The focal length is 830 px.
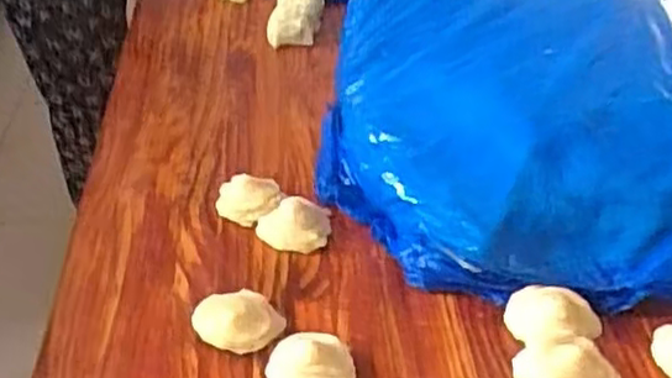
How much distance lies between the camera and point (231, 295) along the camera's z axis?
82.4cm

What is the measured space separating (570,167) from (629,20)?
309 mm

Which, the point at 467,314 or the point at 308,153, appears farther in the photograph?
the point at 308,153

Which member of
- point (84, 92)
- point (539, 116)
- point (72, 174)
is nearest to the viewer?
point (539, 116)

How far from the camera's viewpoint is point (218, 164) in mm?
1045

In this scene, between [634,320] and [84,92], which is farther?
[84,92]

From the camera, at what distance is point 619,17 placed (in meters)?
1.10

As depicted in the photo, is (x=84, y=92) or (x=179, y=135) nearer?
(x=179, y=135)

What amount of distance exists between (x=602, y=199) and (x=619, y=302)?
0.11 metres

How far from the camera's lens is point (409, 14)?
1.23m

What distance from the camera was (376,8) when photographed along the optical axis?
1.27 meters

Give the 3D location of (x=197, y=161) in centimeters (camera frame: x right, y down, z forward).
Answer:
(-17.8, -3.5, 104.5)

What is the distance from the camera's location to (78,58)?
1617mm

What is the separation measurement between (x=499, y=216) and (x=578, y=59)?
0.891 ft

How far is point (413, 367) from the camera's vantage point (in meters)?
0.81

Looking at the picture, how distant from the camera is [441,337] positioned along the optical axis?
2.787 feet

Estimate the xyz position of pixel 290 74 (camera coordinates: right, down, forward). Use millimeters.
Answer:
(-73, -179, 1318)

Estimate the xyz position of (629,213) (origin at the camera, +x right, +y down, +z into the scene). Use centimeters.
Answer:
(30.2, 2.6, 88.3)

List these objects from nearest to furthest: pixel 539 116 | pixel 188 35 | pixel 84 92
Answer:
pixel 539 116
pixel 188 35
pixel 84 92

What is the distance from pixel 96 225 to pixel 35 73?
833 mm

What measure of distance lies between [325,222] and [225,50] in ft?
1.64

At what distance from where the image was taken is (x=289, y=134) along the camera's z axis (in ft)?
3.62

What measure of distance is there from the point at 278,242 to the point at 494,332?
259 mm
